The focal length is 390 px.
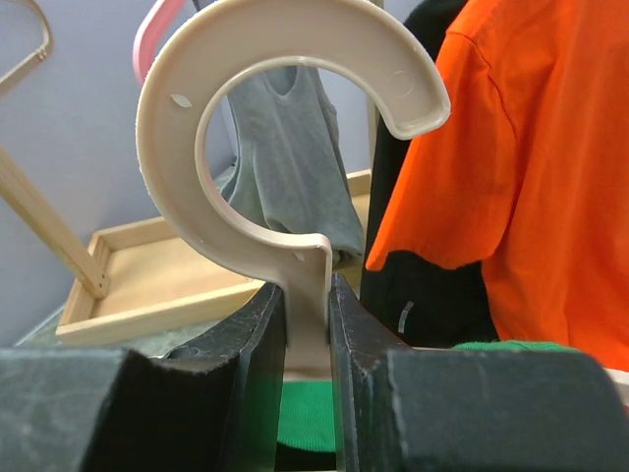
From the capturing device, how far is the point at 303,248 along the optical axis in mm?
113

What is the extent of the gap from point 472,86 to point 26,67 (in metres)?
0.65

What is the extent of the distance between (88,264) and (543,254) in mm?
677

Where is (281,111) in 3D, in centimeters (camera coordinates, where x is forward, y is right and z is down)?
(44.4, -4.7, -14.1)

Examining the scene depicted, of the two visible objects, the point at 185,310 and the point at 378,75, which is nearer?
the point at 378,75

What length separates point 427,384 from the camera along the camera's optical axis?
0.105ft

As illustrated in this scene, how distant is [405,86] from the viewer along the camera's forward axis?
0.303ft

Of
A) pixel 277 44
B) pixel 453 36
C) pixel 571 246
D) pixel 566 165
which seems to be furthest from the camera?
pixel 571 246

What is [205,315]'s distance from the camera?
1.990 ft

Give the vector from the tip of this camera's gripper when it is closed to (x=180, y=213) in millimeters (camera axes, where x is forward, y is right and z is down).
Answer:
(-45, -33, -24)

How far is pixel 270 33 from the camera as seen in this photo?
86mm

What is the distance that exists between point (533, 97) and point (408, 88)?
25.8 cm

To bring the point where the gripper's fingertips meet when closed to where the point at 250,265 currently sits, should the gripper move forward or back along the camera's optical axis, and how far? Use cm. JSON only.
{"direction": "back", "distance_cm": 3.4}

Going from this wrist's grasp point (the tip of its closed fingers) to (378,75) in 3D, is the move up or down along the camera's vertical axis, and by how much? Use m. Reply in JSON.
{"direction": "up", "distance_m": 0.056}

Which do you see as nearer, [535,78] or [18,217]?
[535,78]

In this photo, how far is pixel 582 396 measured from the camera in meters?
0.03

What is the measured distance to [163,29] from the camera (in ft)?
0.98

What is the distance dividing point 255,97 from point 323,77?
1.059 feet

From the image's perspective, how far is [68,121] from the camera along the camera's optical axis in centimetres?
65.1

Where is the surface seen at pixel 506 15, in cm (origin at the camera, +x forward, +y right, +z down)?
(26.0, 12.6, -14.9)

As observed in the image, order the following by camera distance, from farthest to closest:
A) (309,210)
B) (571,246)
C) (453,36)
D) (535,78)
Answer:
(309,210) → (571,246) → (535,78) → (453,36)

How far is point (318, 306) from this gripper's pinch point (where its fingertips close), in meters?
0.04

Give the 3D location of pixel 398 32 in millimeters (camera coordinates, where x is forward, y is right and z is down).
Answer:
(86, 17, -45)

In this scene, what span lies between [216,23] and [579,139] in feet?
1.10

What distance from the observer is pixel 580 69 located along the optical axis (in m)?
0.28

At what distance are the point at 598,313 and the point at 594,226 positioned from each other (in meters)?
0.12

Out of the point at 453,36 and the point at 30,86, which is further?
the point at 30,86
